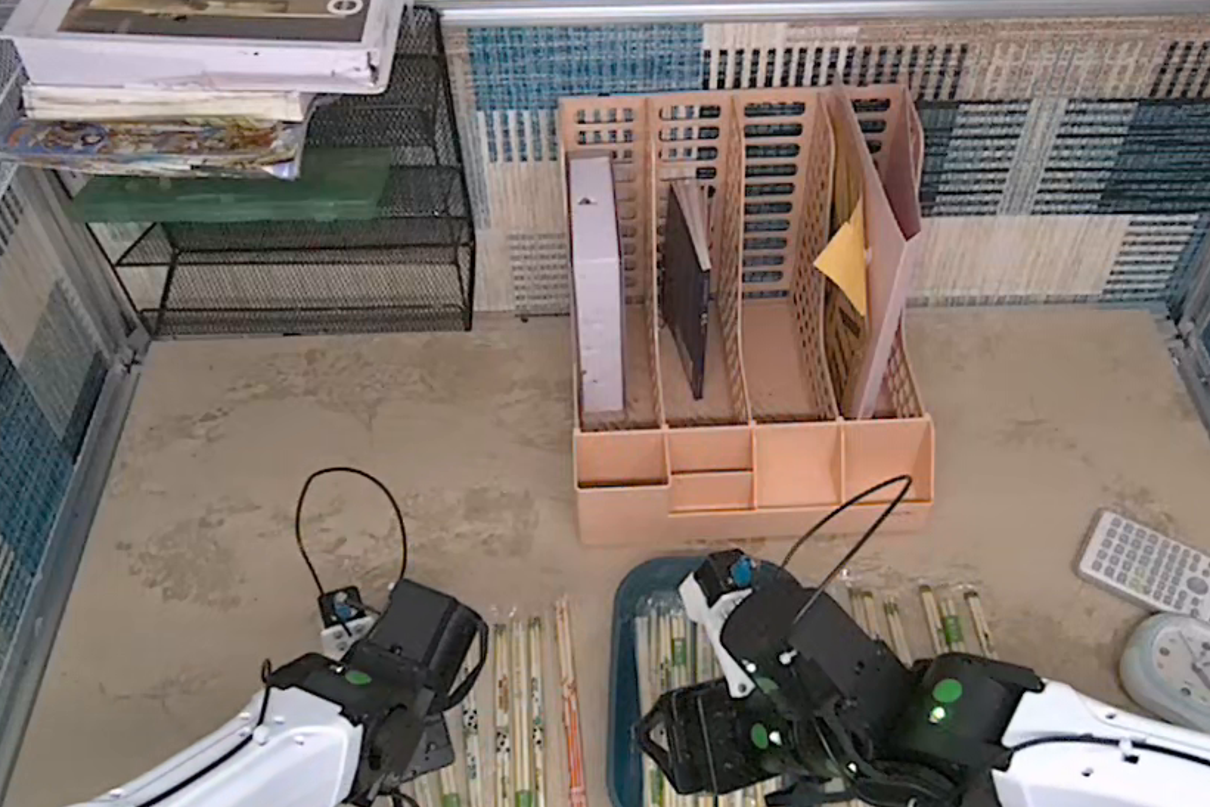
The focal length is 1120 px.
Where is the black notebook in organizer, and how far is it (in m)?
(682, 260), 1.039 m
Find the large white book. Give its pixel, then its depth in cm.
(236, 8), 85.0 cm
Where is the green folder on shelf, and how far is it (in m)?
(316, 195), 0.964 m
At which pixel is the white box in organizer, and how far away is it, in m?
(593, 191), 1.048 m
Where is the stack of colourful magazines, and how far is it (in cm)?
(151, 132), 84.2 cm
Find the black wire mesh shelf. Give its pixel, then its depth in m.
(410, 270), 1.221 m
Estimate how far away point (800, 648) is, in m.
0.595
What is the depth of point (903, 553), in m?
1.036
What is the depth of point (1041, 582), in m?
1.021
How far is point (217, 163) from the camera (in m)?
0.819
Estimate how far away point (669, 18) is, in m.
1.006
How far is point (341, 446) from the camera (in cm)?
114.7
